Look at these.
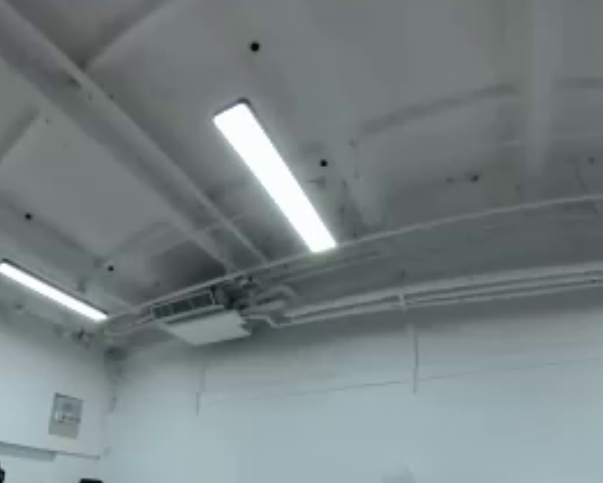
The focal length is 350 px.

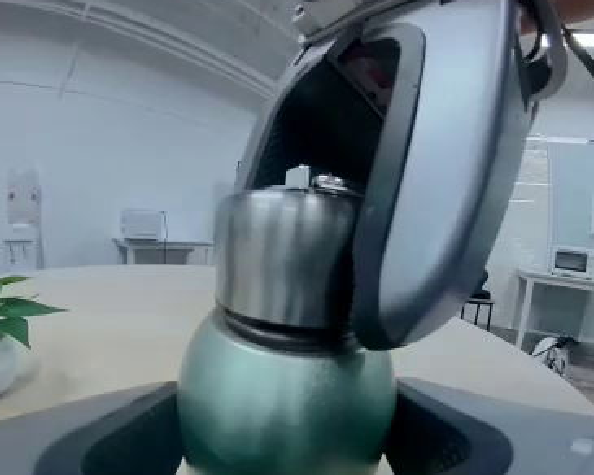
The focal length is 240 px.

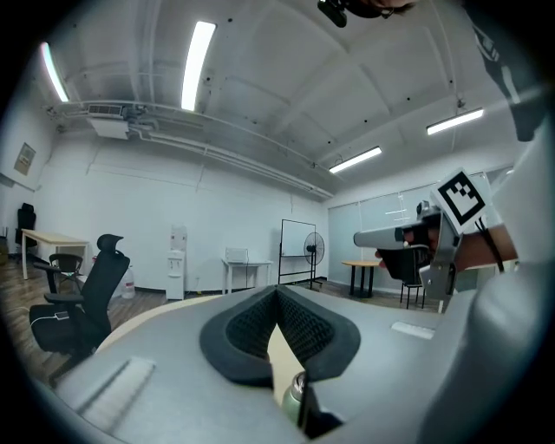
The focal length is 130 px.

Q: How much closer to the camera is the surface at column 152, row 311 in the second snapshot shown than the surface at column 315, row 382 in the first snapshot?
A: 2.83 m
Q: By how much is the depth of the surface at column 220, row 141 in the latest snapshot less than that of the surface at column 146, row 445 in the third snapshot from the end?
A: 1.04 m
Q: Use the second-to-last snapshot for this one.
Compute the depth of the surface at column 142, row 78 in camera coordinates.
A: 2.06 m
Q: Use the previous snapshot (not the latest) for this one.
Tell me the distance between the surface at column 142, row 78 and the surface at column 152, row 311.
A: 2.85 m
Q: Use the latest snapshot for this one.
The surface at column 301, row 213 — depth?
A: 3.77 m
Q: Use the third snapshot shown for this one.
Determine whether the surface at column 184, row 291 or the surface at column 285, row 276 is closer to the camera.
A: the surface at column 184, row 291
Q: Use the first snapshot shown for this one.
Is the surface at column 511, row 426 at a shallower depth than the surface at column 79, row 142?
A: yes
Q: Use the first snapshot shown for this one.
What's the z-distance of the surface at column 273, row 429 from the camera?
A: 3.02 m
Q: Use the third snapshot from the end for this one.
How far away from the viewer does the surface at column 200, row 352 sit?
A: 4.04 m
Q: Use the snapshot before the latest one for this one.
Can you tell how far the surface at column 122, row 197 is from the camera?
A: 2.05 m
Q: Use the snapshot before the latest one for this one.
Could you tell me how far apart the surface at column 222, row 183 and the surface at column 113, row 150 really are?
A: 1.29 m
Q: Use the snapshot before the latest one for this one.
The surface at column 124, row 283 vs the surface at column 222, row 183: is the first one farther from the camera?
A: no
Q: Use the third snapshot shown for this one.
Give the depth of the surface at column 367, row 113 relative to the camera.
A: 1.92 m
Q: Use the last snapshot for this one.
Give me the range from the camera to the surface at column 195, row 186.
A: 2.28 m
